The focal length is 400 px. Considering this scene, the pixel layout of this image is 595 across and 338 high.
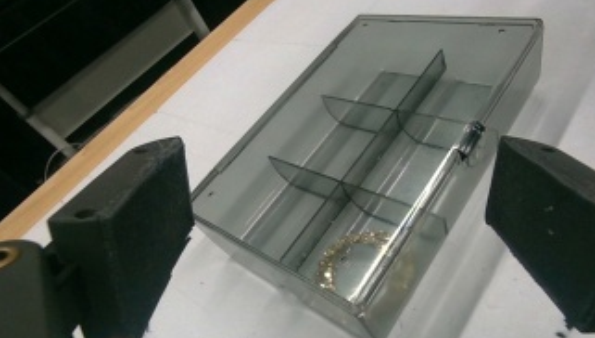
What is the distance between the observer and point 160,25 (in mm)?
1693

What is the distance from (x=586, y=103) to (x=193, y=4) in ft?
5.648

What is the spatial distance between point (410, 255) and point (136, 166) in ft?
0.384

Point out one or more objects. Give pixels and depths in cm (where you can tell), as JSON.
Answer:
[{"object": "gold chain", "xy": [353, 253]}, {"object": "small metal latch", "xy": [469, 138], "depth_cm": 17.4}, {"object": "box", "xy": [371, 164], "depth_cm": 23.8}]

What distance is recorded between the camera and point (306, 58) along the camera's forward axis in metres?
0.374

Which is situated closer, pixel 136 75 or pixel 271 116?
pixel 271 116

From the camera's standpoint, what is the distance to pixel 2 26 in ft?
4.385

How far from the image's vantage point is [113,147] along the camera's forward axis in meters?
0.439

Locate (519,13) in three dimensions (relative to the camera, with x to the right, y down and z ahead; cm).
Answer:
(16.8, -11.6, 29.8)

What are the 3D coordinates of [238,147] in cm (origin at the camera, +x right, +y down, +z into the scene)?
(-3.4, -1.2, 24.1)

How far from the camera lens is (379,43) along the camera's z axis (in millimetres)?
290

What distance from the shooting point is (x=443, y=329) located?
0.562ft

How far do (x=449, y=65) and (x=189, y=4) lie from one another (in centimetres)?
163.4

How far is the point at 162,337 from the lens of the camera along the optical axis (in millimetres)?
228

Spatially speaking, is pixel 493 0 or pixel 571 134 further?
pixel 493 0

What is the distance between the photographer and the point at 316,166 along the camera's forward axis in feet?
0.887

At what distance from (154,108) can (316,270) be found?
326 mm

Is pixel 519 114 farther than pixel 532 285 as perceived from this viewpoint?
Yes
